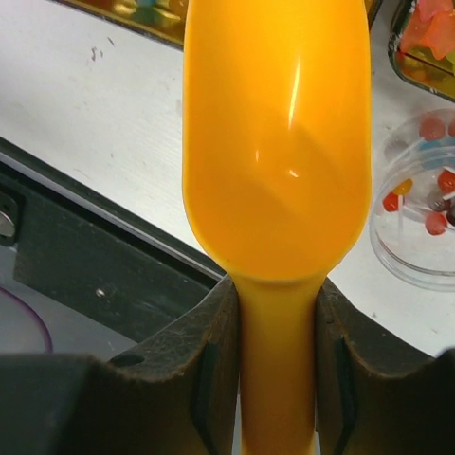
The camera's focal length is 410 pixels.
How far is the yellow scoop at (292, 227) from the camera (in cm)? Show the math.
Real span ≈ 5.1 cm
Edges: (191, 227), (361, 227)
Span in pixels = 361 - 191 = 170 px
Depth = focal length * real span / span in pixels = 410 * 5.1 / 170 = 12.3 cm
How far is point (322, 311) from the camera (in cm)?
10.3
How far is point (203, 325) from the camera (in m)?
0.091
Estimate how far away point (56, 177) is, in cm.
32.7
